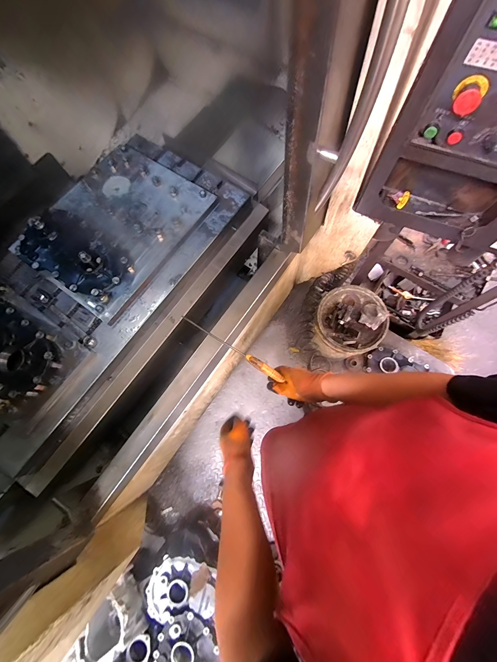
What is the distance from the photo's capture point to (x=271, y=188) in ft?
4.292

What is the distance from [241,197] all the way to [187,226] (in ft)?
0.778

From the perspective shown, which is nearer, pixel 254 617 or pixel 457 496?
pixel 457 496

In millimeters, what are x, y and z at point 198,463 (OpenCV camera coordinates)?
(-261, 697, 1395)

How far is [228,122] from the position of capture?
131.2 cm

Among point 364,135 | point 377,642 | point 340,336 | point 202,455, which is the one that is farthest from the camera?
point 202,455

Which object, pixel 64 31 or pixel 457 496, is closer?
pixel 457 496

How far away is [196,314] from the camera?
1.239 m

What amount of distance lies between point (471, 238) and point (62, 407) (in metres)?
1.334

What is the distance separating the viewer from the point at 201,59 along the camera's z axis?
176.7 centimetres

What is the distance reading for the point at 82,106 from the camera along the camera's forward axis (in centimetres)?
181.5

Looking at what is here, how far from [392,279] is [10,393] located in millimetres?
2094

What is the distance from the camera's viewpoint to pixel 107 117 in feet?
6.376

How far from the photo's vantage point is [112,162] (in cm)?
107.9

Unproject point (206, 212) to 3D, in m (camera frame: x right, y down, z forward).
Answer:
(-0.158, -0.447, 1.003)

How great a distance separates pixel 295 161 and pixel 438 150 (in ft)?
1.060

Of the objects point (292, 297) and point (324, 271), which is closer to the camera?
point (324, 271)

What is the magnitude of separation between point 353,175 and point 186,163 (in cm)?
69.0

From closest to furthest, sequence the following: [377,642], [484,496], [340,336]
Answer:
1. [377,642]
2. [484,496]
3. [340,336]

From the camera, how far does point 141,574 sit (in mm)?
1163

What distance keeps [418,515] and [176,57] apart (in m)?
2.579

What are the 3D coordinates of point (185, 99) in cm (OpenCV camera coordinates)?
(-46.9, -171.2, 196.6)

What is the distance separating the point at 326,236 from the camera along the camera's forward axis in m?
1.031
